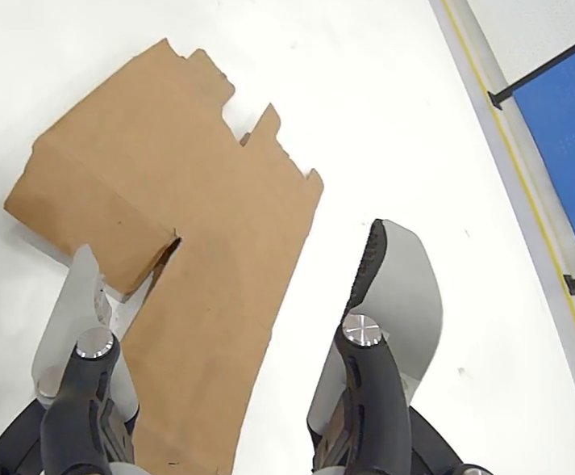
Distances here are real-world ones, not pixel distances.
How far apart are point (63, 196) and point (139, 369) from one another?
8.3cm

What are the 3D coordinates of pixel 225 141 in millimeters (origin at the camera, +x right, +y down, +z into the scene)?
(-42, -57, 237)

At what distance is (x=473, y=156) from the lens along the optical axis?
1.751 feet

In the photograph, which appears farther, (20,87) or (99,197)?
(20,87)

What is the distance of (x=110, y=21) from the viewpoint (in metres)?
0.245

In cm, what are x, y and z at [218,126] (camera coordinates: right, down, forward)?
(-4.6, -6.6, 23.7)

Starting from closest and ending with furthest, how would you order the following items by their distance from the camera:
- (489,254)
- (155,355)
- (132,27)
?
1. (155,355)
2. (132,27)
3. (489,254)

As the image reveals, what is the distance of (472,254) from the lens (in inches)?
16.85

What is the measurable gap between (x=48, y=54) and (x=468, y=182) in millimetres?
453

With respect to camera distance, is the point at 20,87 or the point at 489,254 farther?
the point at 489,254

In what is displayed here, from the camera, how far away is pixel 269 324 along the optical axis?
0.223 meters

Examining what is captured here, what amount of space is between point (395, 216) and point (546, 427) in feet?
0.857

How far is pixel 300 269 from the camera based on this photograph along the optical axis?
0.264m

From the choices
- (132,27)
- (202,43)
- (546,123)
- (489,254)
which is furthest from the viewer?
(546,123)

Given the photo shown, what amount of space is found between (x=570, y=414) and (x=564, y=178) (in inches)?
109.49

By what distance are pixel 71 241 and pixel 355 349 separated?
5.55 inches

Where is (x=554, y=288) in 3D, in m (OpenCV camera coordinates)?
(1.535, 0.307, 2.375)

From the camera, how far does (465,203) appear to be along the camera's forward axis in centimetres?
46.5

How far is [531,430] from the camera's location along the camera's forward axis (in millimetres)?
374

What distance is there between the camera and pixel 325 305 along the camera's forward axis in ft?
0.874

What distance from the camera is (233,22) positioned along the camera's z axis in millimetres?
325

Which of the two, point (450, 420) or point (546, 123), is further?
point (546, 123)

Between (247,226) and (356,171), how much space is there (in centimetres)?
15.5
